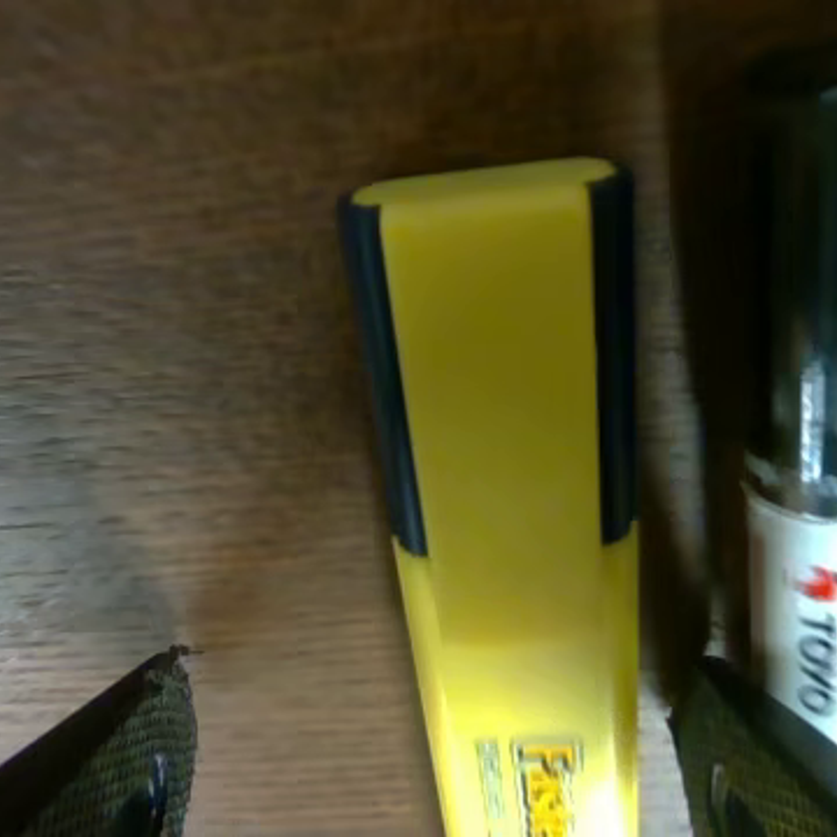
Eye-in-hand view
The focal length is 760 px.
how to center the jaws on the yellow highlighter located at (489,247)? left or right, up or down, how much
Use a full sentence.

The alignment correction needed for the yellow highlighter located at (489,247) in the end effector's frame is 4 millimetres right and 59 millimetres up.

